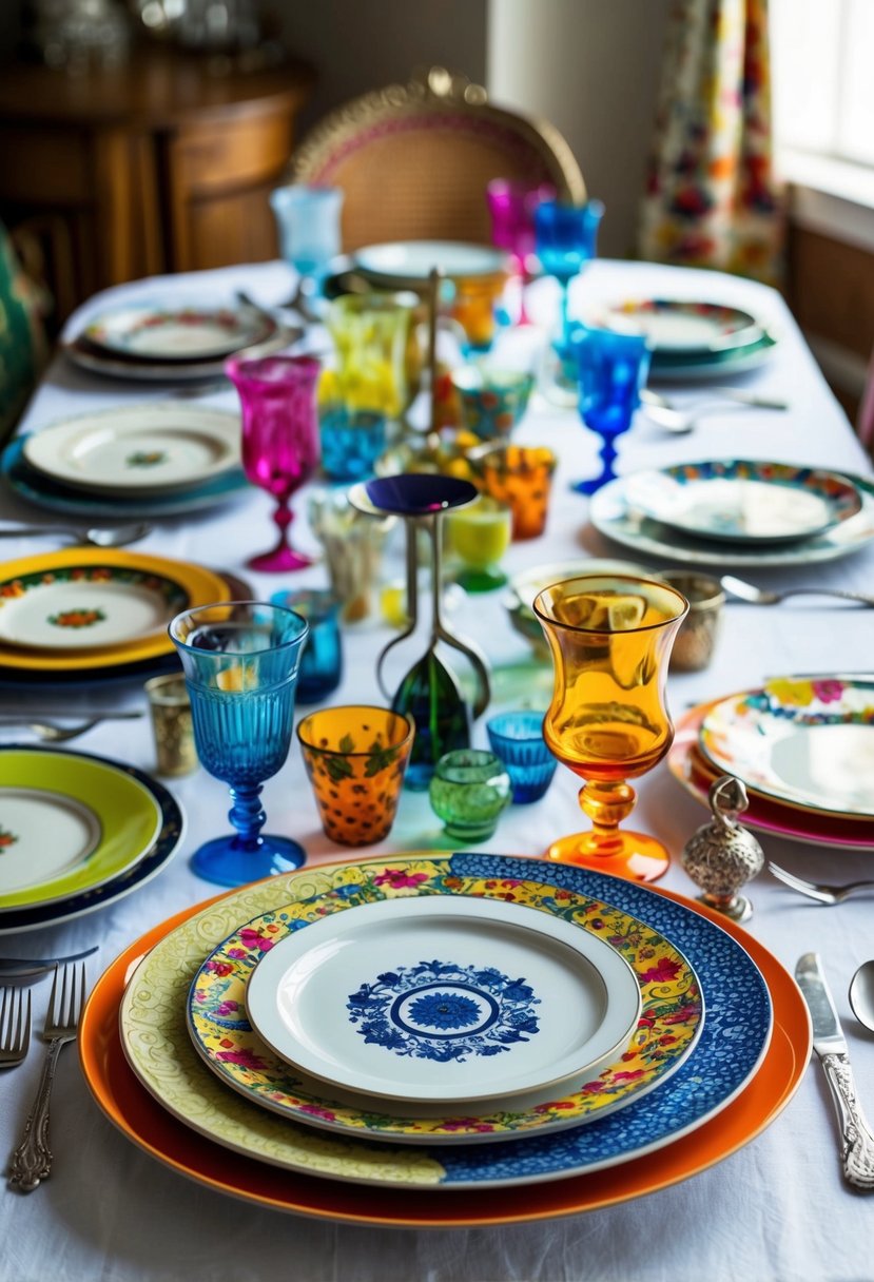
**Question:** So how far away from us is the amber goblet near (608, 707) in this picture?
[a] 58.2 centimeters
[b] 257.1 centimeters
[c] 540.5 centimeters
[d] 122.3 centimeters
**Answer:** d

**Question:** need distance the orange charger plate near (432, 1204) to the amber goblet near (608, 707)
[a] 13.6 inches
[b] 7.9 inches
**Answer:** a

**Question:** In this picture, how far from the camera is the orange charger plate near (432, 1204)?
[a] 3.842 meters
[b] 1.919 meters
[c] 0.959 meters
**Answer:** c

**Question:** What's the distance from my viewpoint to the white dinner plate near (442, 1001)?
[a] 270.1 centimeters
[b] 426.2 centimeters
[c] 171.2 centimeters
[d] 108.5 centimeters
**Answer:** d

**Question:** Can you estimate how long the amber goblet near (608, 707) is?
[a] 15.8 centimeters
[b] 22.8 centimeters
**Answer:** a

